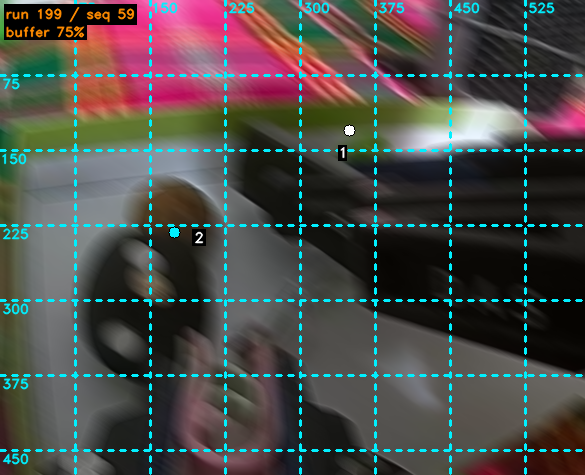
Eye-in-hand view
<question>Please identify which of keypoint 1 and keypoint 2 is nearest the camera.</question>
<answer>keypoint 2</answer>
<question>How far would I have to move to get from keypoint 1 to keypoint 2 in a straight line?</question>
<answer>96 millimetres</answer>
